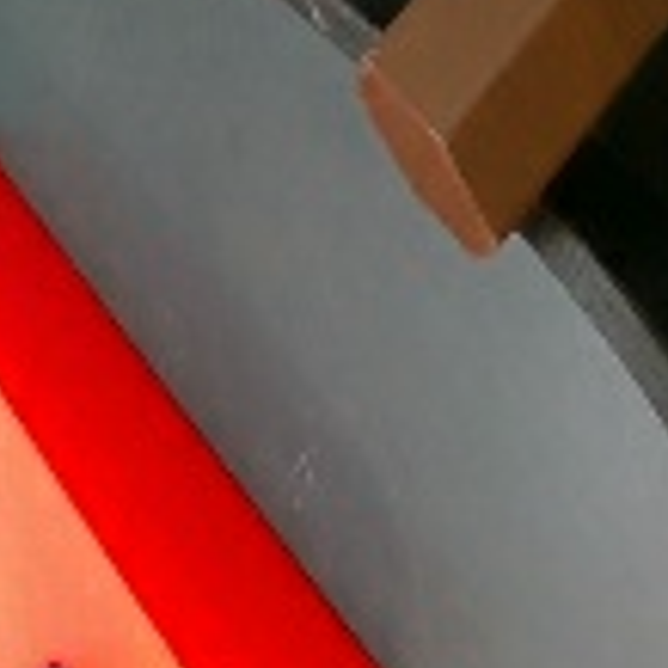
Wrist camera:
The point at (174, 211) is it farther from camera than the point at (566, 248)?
yes
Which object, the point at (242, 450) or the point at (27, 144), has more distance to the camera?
point at (27, 144)
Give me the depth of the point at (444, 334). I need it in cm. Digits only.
23.9
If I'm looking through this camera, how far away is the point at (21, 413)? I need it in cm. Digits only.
27.2
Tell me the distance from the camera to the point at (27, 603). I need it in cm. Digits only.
27.0
